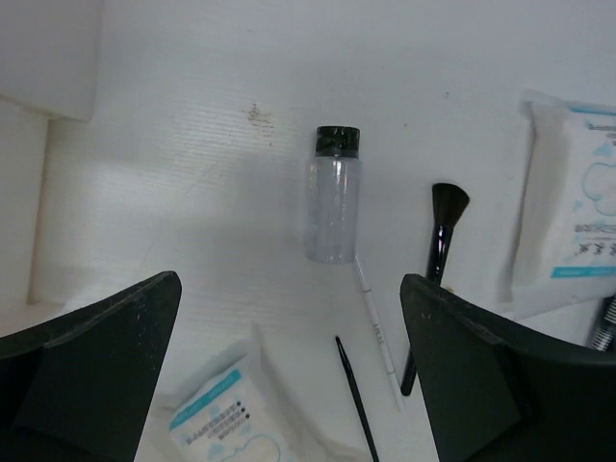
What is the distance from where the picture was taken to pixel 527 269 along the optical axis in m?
0.285

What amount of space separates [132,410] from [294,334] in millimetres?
187

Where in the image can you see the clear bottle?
(333, 207)

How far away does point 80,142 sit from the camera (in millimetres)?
246

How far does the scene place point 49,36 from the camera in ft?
0.579

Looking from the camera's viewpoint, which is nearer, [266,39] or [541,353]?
[541,353]

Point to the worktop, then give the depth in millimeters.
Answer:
[173,164], 257 millimeters

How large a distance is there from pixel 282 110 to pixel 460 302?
198 mm

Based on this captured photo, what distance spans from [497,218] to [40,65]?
1.027 feet

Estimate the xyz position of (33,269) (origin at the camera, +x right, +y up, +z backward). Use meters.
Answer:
(-0.185, -0.022, -0.254)

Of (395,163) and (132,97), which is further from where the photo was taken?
(395,163)

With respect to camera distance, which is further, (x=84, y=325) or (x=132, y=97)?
(x=132, y=97)

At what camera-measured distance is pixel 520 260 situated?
0.961ft

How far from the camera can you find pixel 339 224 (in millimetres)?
273

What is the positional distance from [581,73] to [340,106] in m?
0.197

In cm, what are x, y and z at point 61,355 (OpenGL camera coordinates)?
(-5.1, -2.5, -7.7)

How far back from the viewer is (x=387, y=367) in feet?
1.002

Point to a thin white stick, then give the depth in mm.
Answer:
(377, 327), 297 mm

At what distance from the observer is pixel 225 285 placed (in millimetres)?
276

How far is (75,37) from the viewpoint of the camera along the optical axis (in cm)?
20.0
